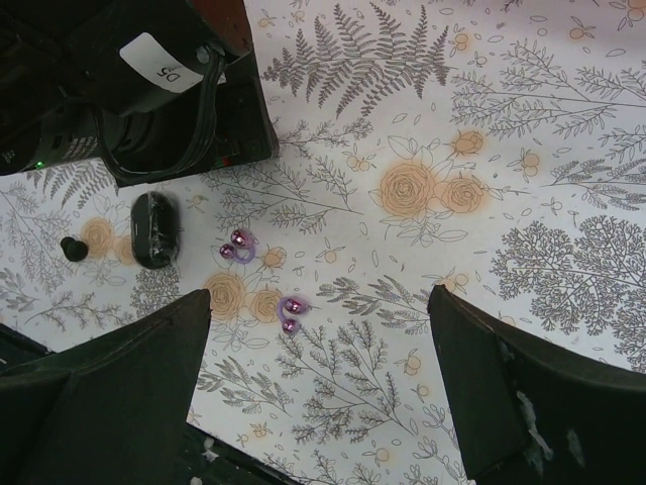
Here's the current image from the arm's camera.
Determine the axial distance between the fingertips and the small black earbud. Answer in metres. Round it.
0.15 m

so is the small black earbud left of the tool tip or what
yes

